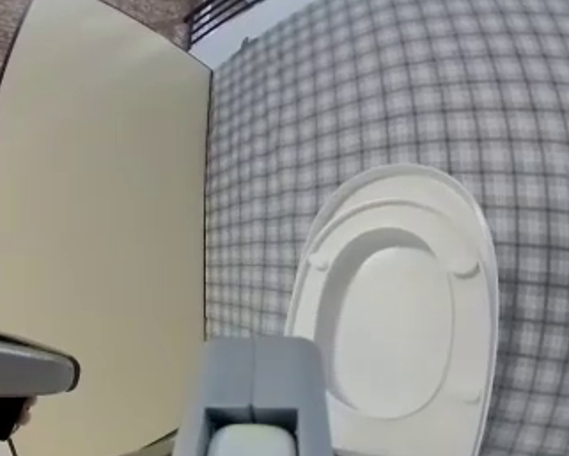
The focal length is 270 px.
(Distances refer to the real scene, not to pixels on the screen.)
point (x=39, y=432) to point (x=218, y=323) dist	82 cm
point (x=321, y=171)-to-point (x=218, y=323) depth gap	25 cm
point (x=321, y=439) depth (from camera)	6 cm
